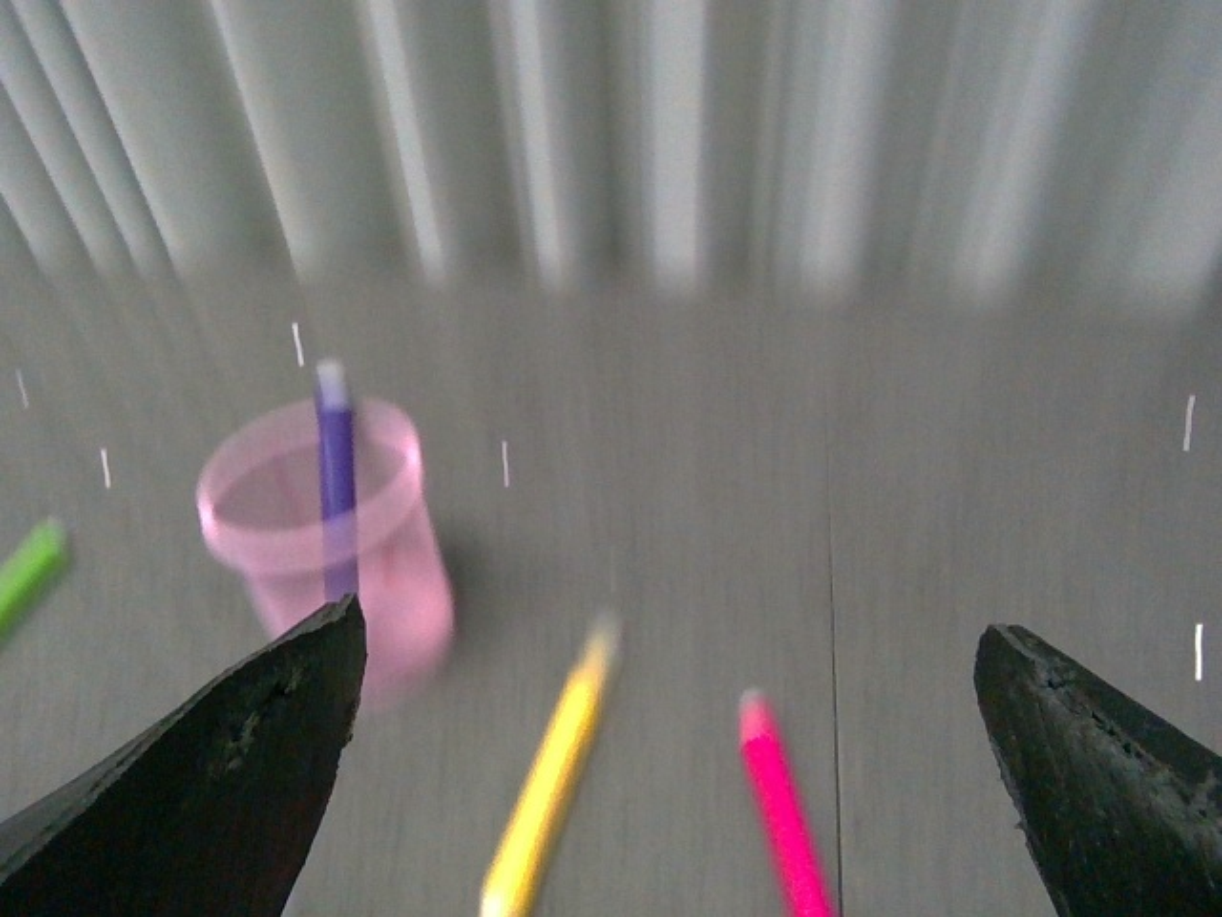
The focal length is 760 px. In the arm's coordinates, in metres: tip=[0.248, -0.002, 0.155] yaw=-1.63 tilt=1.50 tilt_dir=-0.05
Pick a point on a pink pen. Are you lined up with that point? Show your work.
Pink pen: pixel (760, 746)
Going straight down, the gripper lands: below the image
Offset right in the image ~ 0.038 m
Offset up in the image ~ 0.116 m
Image right, in the arm's axes = (cos(yaw), sin(yaw)) = (cos(-1.63), sin(-1.63)) = (-0.059, -0.998)
Image up, in the arm's axes = (-sin(yaw), cos(yaw)) = (0.998, -0.059)
Move = offset right * image right + offset up * image up = 0.038 * (-0.059, -0.998) + 0.116 * (0.998, -0.059) = (0.114, -0.045) m
Target = tip + move = (0.248, -0.002) + (0.114, -0.045) = (0.362, -0.047) m
Distance to move = sqrt(0.114**2 + (-0.045)**2) = 0.123 m
Lined up (within 0.02 m)? 0.123 >= 0.02, so no
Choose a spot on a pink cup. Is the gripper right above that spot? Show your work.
Pink cup: pixel (256, 495)
Going straight down, the gripper lands: below the image
Offset right in the image ~ -0.171 m
Offset up in the image ~ 0.193 m
Image right, in the arm's axes = (cos(yaw), sin(yaw)) = (cos(-1.63), sin(-1.63)) = (-0.059, -0.998)
Image up, in the arm's axes = (-sin(yaw), cos(yaw)) = (0.998, -0.059)
Move = offset right * image right + offset up * image up = -0.171 * (-0.059, -0.998) + 0.193 * (0.998, -0.059) = (0.203, 0.159) m
Target = tip + move = (0.248, -0.002) + (0.203, 0.159) = (0.451, 0.157) m
Distance to move = sqrt(0.203**2 + 0.159**2) = 0.258 m
Lined up (within 0.02 m)? 0.258 >= 0.02, so no
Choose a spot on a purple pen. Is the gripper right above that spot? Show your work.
Purple pen: pixel (337, 469)
Going straight down, the gripper lands: below the image
Offset right in the image ~ -0.133 m
Offset up in the image ~ 0.194 m
Image right, in the arm's axes = (cos(yaw), sin(yaw)) = (cos(-1.63), sin(-1.63)) = (-0.059, -0.998)
Image up, in the arm's axes = (-sin(yaw), cos(yaw)) = (0.998, -0.059)
Move = offset right * image right + offset up * image up = -0.133 * (-0.059, -0.998) + 0.194 * (0.998, -0.059) = (0.201, 0.121) m
Target = tip + move = (0.248, -0.002) + (0.201, 0.121) = (0.449, 0.119) m
Distance to move = sqrt(0.201**2 + 0.121**2) = 0.235 m
Lined up (within 0.02 m)? 0.235 >= 0.02, so no
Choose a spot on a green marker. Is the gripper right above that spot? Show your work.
Green marker: pixel (41, 558)
Going straight down, the gripper lands: below the image
Offset right in the image ~ -0.328 m
Offset up in the image ~ 0.234 m
Image right, in the arm's axes = (cos(yaw), sin(yaw)) = (cos(-1.63), sin(-1.63)) = (-0.059, -0.998)
Image up, in the arm's axes = (-sin(yaw), cos(yaw)) = (0.998, -0.059)
Move = offset right * image right + offset up * image up = -0.328 * (-0.059, -0.998) + 0.234 * (0.998, -0.059) = (0.253, 0.314) m
Target = tip + move = (0.248, -0.002) + (0.253, 0.314) = (0.501, 0.312) m
Distance to move = sqrt(0.253**2 + 0.314**2) = 0.403 m
Lined up (within 0.02 m)? 0.403 >= 0.02, so no
